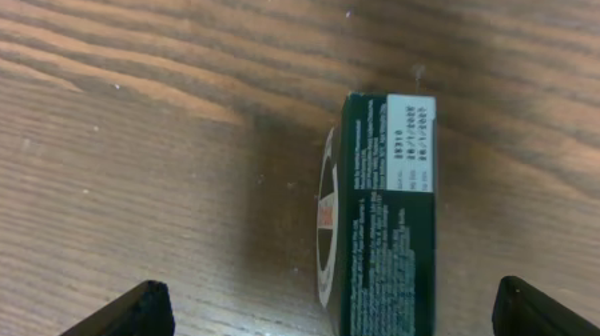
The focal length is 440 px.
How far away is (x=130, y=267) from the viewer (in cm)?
17.7

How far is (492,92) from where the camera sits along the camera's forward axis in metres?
0.174

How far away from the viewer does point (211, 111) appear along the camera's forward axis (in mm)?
183

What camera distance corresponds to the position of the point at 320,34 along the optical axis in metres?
0.184

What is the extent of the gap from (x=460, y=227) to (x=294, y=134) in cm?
7.6

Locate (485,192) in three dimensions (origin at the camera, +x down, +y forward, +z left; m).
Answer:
(0.010, 0.169, -0.074)

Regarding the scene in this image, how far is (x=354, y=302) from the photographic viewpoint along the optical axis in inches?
4.09

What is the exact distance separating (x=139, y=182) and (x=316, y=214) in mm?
73

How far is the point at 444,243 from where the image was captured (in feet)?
0.549

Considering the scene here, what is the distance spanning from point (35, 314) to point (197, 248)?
0.068 metres

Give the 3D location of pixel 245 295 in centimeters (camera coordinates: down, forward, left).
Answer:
(4.9, 17.1, 2.1)

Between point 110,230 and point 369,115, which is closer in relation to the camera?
point 369,115

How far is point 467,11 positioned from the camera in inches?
7.09

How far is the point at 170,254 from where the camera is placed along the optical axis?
176mm

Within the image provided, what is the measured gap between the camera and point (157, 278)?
0.175 metres

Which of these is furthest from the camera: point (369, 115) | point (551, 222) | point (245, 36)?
point (245, 36)

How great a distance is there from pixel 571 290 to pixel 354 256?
10.9 cm

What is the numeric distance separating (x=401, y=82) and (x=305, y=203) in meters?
0.064

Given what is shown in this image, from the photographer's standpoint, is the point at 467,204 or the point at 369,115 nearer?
the point at 369,115

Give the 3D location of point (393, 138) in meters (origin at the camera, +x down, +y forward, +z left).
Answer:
(-0.008, 0.108, -0.024)

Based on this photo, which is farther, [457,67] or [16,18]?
[16,18]

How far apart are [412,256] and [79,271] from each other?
0.138m

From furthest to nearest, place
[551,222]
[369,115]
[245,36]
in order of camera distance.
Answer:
[245,36]
[551,222]
[369,115]
